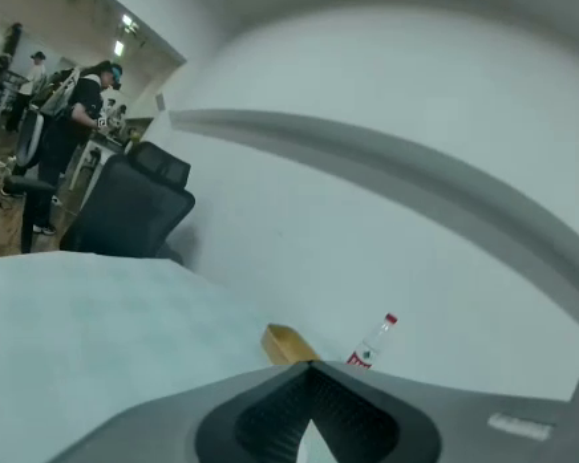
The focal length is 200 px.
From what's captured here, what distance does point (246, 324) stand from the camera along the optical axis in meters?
0.487

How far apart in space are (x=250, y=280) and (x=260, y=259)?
11.2 cm

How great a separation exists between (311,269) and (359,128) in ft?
1.930

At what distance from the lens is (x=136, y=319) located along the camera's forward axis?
0.283 meters

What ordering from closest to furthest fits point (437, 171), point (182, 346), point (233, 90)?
point (182, 346) → point (437, 171) → point (233, 90)

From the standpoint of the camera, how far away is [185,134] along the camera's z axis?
74.46 inches

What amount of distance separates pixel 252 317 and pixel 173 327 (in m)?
0.262

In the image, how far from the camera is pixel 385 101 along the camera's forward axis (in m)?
0.696

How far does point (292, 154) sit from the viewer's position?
1049 millimetres

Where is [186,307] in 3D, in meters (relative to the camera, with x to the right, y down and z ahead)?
(-0.237, 0.165, 0.407)

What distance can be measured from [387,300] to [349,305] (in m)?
0.134

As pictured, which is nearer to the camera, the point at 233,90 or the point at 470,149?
the point at 470,149

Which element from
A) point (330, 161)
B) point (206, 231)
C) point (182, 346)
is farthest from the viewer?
point (206, 231)

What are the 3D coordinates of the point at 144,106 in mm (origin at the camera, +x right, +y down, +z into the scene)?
(-2319, -2092, 2693)

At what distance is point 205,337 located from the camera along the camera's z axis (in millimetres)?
349

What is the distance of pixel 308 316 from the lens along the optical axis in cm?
72.2

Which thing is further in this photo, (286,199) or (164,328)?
(286,199)

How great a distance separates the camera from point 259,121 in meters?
1.193

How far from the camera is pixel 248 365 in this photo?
0.339m

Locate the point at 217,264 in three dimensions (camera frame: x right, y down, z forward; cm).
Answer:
(-39.4, 17.2, 104.8)

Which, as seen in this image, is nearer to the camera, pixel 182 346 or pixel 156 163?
pixel 182 346

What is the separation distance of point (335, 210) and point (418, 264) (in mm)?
390

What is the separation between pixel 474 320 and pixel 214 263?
3.889 ft
